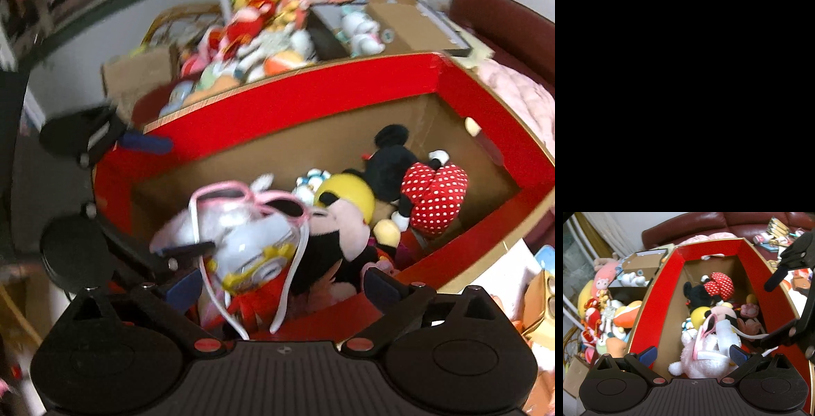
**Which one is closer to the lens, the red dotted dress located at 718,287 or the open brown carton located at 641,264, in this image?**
That's the red dotted dress.

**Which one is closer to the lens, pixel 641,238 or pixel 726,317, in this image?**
That's pixel 726,317.

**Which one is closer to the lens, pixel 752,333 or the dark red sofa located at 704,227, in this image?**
That's pixel 752,333.

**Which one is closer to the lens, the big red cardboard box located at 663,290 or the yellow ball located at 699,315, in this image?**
That's the big red cardboard box.

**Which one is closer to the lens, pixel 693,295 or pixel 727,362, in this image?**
That's pixel 727,362.

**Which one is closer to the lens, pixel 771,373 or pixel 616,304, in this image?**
That's pixel 771,373.

